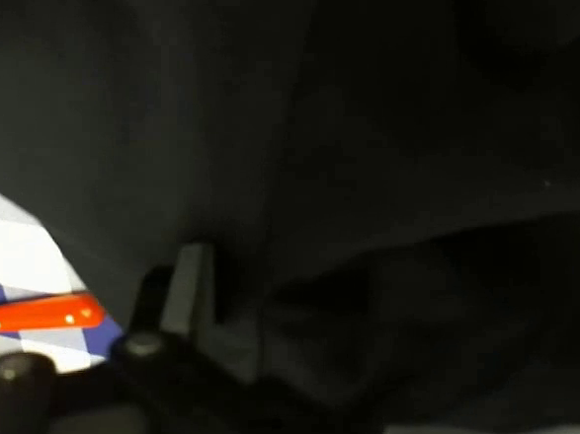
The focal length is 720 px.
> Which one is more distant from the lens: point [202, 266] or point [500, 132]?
point [500, 132]
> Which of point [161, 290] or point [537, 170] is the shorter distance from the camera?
point [161, 290]
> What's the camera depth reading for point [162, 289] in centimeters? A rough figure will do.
14 centimeters
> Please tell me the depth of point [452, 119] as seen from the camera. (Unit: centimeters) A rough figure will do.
19 centimeters
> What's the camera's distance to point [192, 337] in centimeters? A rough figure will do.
12 centimeters
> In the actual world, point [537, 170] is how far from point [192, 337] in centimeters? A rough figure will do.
11 centimeters
